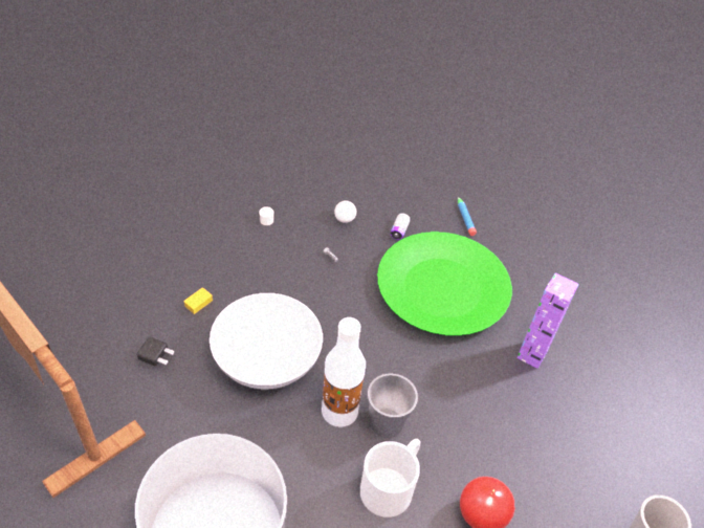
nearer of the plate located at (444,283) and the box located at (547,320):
The box
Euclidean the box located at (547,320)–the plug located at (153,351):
0.65 meters
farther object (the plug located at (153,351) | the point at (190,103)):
The point at (190,103)
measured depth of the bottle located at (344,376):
1.11 meters
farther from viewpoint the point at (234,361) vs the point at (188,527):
The point at (234,361)
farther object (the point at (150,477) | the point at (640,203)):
The point at (640,203)
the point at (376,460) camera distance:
1.14 meters
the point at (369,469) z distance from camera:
1.15 meters
